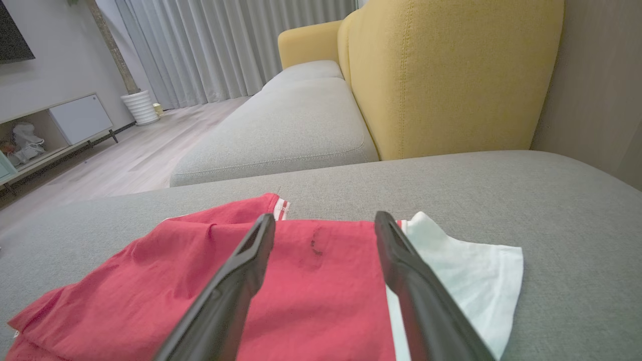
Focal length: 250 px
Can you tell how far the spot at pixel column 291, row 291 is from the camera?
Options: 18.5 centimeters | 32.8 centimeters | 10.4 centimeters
18.5 centimeters

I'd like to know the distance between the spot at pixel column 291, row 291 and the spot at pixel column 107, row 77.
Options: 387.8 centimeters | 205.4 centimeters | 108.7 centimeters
387.8 centimeters

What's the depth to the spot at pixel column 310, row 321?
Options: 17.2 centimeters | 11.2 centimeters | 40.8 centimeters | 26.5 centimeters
17.2 centimeters

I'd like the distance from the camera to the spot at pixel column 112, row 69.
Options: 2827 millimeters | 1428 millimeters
2827 millimeters

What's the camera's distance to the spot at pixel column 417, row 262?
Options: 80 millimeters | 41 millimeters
80 millimeters

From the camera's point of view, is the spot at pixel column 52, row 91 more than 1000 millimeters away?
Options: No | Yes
Yes

